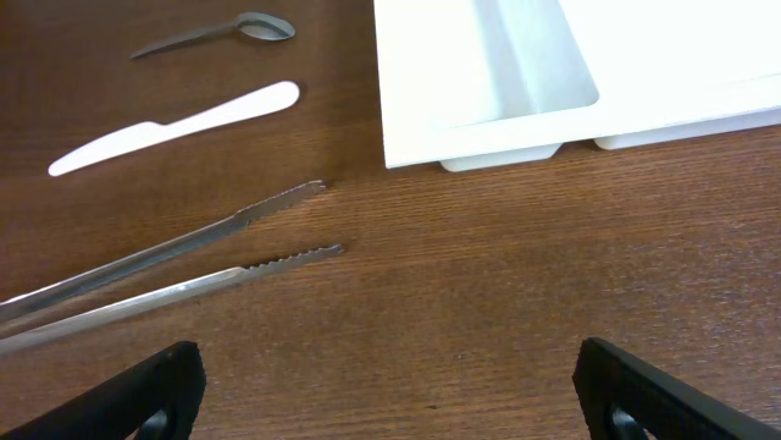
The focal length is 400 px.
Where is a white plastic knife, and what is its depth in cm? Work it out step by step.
Pixel: (270, 99)
Edges: (52, 162), (299, 90)
Apparent span = √((299 - 52)² + (162 - 90)²) = 257 px
Real span ≈ 17.5 cm
Depth = focal length · real span / apparent span = 400 · 17.5 / 257 = 27.2 cm
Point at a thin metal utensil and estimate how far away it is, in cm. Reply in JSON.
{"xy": [234, 275], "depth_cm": 20.3}
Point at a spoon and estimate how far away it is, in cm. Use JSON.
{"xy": [264, 26], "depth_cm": 28.9}
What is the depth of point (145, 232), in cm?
22.6
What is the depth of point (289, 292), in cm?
19.5
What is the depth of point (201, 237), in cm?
21.8
